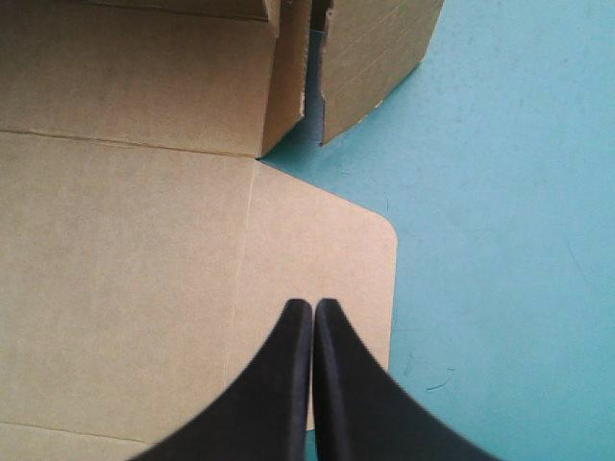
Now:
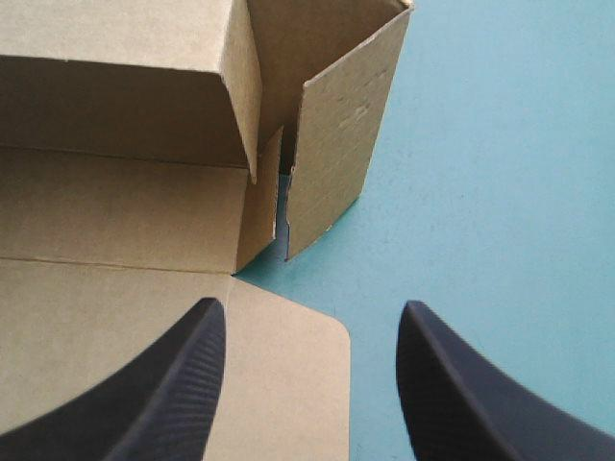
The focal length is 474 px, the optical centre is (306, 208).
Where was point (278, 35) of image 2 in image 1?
out of view
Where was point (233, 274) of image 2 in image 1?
[257, 157]
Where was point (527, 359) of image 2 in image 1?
out of view
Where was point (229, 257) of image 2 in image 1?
[253, 138]
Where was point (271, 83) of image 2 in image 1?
out of view
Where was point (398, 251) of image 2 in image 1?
[469, 133]
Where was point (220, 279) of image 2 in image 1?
[243, 163]
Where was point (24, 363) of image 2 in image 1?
[26, 249]
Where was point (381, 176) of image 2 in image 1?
[455, 30]
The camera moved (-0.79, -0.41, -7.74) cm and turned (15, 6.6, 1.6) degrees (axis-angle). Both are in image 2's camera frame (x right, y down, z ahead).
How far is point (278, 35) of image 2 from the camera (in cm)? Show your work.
In image 1: out of view, so can't triangulate
Estimated depth ≈ 30.8 cm
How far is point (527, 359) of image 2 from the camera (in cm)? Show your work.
In image 1: out of view, so can't triangulate
Estimated depth ≈ 37.3 cm
